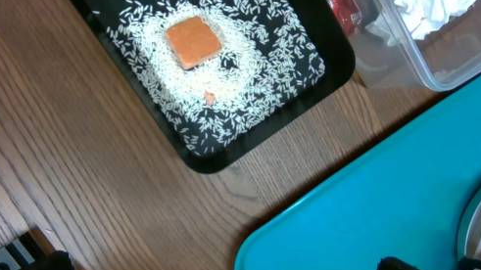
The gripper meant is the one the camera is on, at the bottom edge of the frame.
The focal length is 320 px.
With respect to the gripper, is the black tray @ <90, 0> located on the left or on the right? left
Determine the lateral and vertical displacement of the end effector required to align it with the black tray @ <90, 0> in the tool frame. left 0.121 m, then up 0.074 m
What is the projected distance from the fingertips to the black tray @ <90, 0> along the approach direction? 0.246 m
